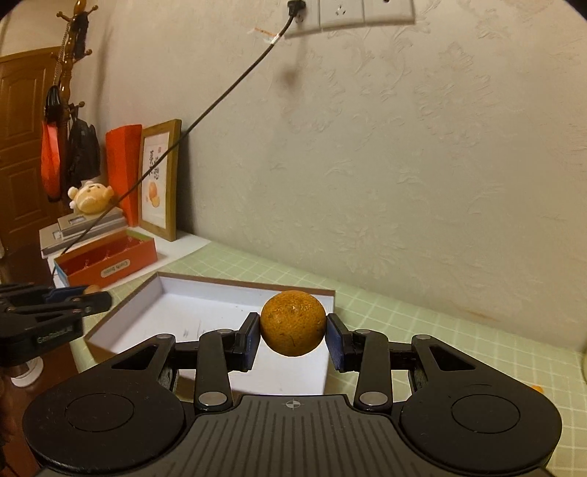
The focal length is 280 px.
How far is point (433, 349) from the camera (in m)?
0.08
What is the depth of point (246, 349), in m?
0.10
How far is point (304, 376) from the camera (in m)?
0.32
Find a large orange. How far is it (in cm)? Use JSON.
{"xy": [292, 318], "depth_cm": 12.7}
